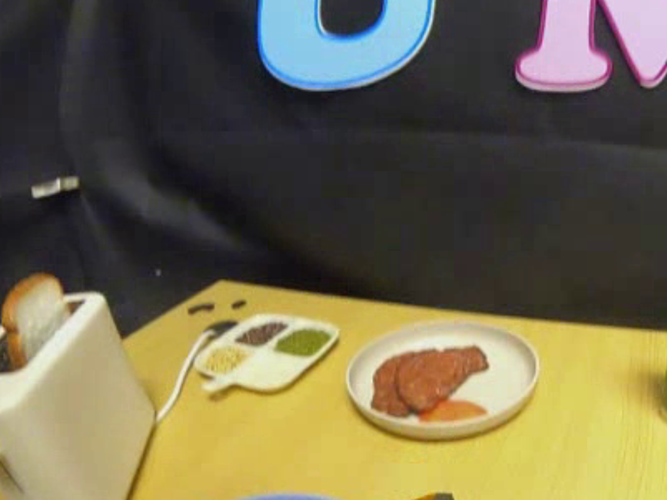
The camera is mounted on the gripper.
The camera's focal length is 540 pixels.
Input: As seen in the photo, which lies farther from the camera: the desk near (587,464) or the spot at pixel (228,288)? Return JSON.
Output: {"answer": "spot at pixel (228,288)"}
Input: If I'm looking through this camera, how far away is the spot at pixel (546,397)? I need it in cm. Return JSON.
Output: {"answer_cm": 50.0}
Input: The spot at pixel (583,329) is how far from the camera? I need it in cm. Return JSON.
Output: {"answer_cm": 61.9}
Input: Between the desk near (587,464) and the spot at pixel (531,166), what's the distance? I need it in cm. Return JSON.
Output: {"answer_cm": 43.5}
